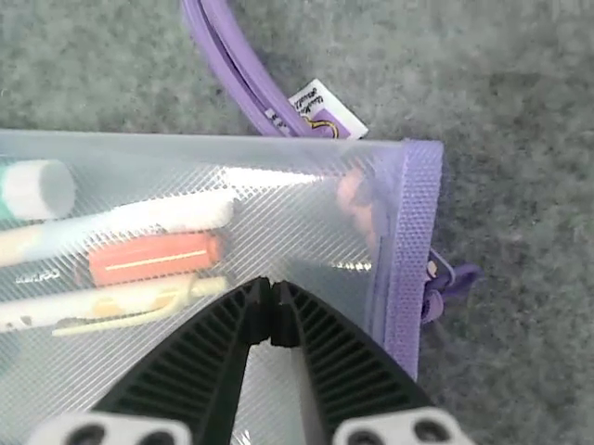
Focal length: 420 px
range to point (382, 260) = 13.6cm.
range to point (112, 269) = 14.1cm.
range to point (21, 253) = 14.4cm.
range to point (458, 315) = 13.6cm.
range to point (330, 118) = 14.8cm.
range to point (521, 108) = 14.5cm.
